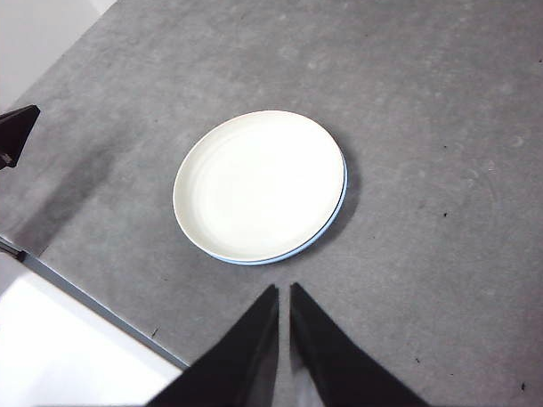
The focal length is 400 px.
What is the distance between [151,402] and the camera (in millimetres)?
70

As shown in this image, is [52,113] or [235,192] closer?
[235,192]

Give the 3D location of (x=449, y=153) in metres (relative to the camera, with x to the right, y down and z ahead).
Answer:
(0.197, -0.056, 0.443)

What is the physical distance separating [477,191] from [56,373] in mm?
488

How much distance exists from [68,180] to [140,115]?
0.471ft

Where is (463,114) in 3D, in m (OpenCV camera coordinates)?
(0.223, -0.104, 0.464)

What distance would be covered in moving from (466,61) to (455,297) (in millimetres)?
310

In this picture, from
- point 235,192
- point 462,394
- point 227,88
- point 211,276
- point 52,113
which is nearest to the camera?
point 462,394

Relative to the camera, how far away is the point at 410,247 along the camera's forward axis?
0.40 meters

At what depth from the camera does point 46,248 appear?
1.783ft

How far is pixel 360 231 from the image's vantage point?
16.71 inches

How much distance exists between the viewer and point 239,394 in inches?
2.74

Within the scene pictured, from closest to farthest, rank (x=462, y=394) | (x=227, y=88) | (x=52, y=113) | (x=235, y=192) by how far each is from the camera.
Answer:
(x=462, y=394), (x=235, y=192), (x=227, y=88), (x=52, y=113)

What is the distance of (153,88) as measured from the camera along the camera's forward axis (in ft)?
2.16

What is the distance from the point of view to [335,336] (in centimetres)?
8.9

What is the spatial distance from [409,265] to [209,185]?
255 millimetres

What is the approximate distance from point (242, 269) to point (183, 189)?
5.01 inches

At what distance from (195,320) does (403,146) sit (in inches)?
11.99

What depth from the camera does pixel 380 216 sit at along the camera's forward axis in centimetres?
42.7

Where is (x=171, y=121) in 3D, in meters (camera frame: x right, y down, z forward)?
(-0.150, -0.123, 0.605)

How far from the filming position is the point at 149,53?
0.71 meters

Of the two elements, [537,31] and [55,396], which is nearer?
[55,396]

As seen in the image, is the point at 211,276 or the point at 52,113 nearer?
the point at 211,276
